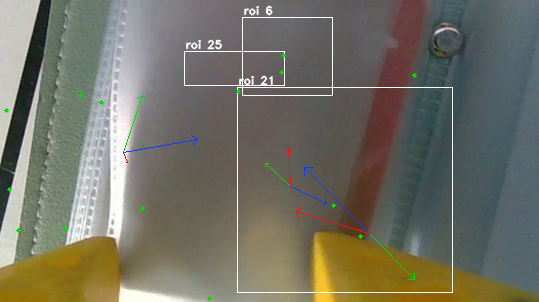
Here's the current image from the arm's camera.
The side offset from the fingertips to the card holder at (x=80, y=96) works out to 3.0 cm to the left.
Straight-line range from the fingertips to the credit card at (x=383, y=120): 4.3 cm.
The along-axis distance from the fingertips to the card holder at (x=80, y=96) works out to 2.5 cm.
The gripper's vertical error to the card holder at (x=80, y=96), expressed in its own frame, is 2.4 cm up.
